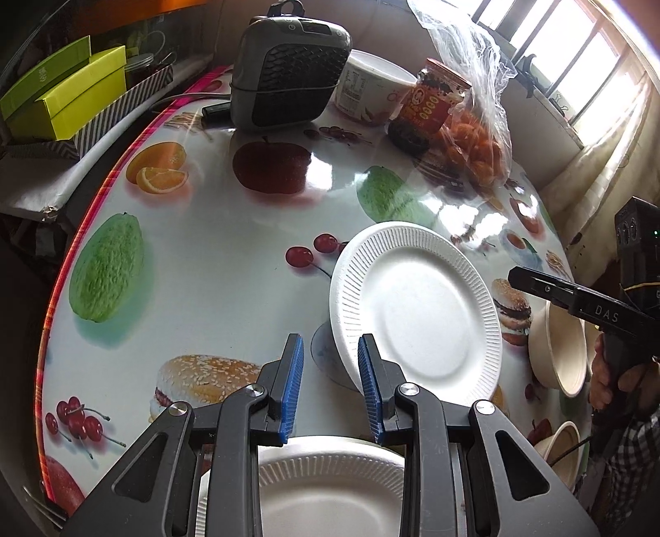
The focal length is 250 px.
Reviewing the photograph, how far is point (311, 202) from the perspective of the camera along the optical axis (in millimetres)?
215

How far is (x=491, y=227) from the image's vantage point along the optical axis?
0.969 ft

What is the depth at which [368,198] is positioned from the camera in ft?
0.78

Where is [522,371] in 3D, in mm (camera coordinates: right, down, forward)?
(215, 104, 207)

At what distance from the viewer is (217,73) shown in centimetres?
29.6

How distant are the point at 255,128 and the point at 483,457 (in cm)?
29.6

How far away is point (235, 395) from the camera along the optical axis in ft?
0.24

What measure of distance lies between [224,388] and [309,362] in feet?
0.19

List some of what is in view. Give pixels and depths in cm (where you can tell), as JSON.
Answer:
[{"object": "small plate", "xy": [331, 483], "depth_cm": 11.9}, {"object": "large plate", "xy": [417, 314], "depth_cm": 19.7}, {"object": "tan bowl", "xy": [557, 351]}, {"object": "table", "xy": [213, 257], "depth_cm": 16.9}]

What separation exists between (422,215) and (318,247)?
0.13 m

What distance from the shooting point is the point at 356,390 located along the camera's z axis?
0.16 m

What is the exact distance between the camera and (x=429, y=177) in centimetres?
29.4

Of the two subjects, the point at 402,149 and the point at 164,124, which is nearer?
the point at 164,124

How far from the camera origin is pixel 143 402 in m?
0.12

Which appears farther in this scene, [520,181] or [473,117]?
[520,181]

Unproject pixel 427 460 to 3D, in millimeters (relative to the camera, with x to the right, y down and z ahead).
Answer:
(24, 44, 47)

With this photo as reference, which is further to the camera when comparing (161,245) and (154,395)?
(161,245)

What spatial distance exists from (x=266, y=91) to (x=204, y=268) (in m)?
0.17
